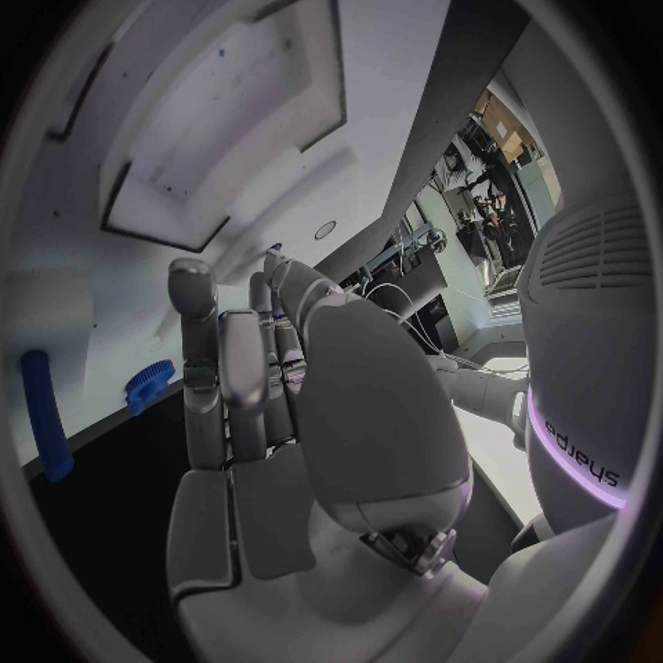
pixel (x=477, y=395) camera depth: 36cm
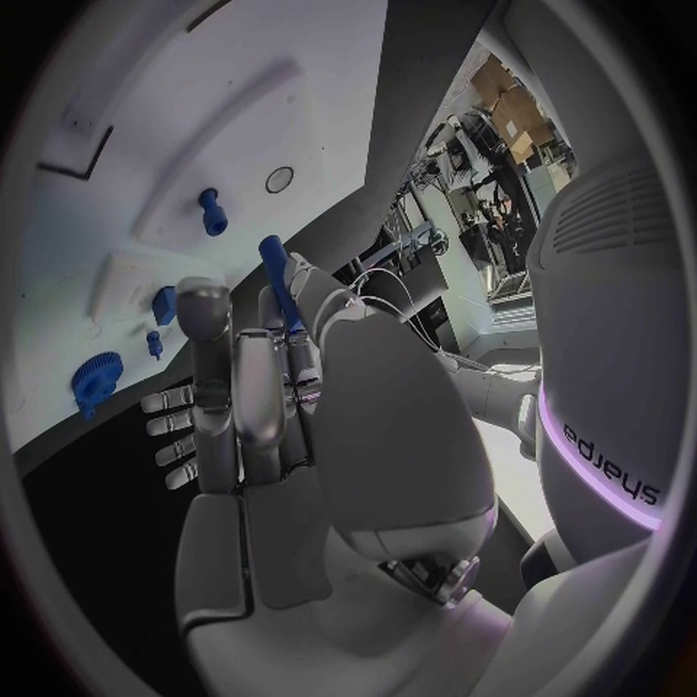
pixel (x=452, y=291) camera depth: 313cm
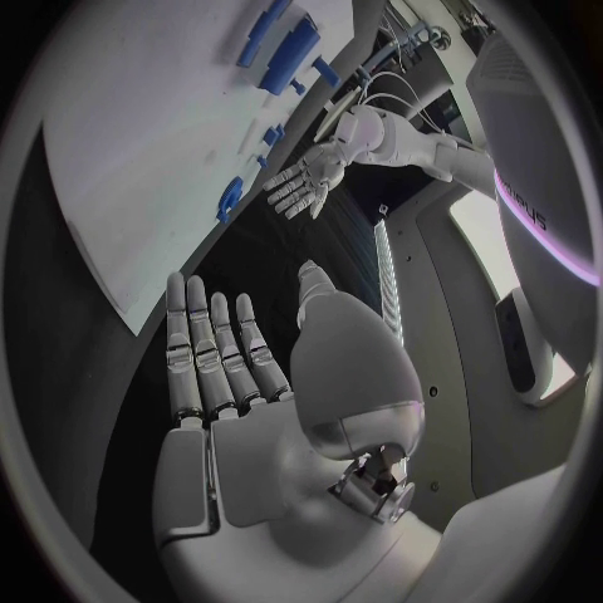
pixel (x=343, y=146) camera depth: 26cm
